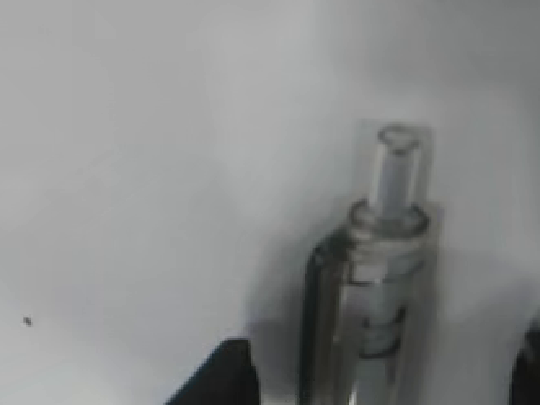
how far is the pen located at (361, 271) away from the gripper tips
2.3 centimetres

